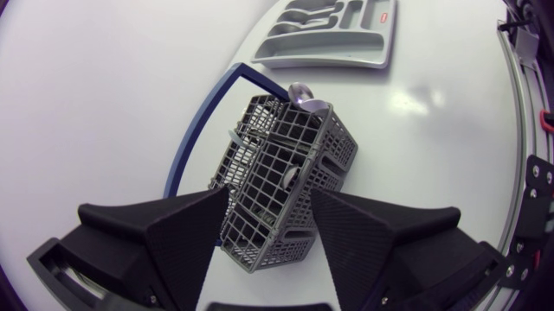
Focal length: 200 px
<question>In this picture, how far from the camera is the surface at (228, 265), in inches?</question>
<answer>It's about 14.0in away.</answer>
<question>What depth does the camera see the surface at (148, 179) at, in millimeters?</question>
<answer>Depth: 635mm.</answer>
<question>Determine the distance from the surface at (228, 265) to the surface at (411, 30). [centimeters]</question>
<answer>About 63.5cm, straight-line.</answer>
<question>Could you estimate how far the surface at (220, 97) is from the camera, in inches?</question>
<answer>About 7.4in.</answer>
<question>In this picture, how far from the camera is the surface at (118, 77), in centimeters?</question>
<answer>The surface at (118, 77) sits about 48.5cm away.</answer>
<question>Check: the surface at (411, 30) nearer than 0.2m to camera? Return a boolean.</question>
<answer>false</answer>
